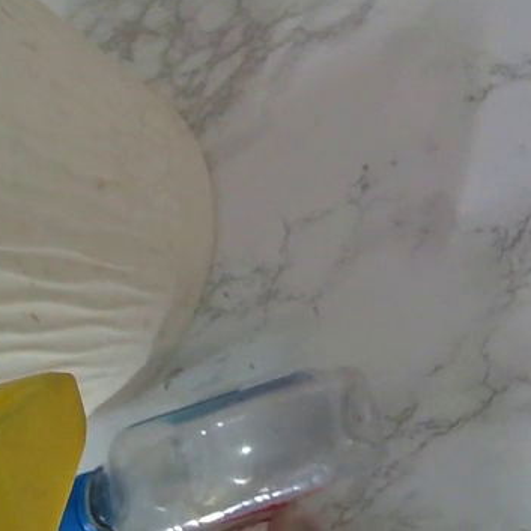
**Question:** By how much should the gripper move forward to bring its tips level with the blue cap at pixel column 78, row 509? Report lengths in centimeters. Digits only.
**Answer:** 11.7

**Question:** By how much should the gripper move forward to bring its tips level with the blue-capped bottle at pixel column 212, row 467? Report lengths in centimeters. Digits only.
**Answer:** 12.6

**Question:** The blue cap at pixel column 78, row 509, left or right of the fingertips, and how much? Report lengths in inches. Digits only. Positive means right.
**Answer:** -4.9

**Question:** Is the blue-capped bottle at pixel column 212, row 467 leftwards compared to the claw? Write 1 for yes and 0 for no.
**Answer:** 1

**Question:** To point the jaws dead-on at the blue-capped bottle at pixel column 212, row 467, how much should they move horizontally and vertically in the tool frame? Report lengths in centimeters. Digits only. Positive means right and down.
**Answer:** (-6.1, 16.8)

